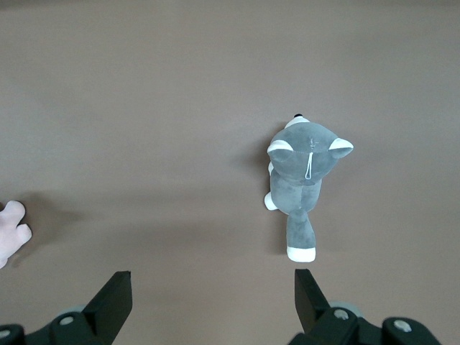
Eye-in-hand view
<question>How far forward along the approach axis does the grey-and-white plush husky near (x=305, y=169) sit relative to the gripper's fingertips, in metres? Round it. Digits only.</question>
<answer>0.30</answer>
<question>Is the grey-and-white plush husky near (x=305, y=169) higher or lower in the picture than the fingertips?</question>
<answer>higher</answer>
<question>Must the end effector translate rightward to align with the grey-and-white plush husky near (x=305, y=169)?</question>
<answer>yes</answer>
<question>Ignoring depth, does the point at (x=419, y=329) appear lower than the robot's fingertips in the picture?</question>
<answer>yes</answer>
